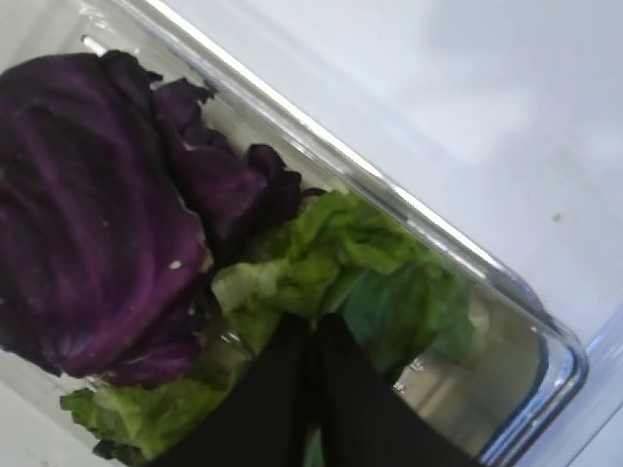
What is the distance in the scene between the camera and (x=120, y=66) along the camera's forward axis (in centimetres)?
14.6

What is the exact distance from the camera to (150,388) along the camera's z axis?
0.475 ft

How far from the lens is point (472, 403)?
168 mm

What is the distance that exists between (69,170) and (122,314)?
0.139 ft

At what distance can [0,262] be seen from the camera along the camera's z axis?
0.139 metres

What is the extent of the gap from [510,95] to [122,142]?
12.7cm

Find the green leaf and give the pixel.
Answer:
(381, 282)

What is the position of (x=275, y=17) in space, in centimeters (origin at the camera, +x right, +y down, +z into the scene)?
(-1.3, -7.1, 16.8)

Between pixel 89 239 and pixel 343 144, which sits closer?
pixel 89 239

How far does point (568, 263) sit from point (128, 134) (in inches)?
5.94

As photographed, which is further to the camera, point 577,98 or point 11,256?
point 577,98

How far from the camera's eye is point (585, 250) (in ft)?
0.547

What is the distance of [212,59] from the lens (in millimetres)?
157

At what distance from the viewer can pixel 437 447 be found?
65 millimetres

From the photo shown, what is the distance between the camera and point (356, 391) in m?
0.081

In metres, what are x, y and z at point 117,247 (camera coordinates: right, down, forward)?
(-0.054, 0.008, 0.131)

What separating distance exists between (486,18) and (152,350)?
15.3 centimetres

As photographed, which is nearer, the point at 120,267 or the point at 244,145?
the point at 120,267

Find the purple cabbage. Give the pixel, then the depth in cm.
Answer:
(89,204), 13.1 cm
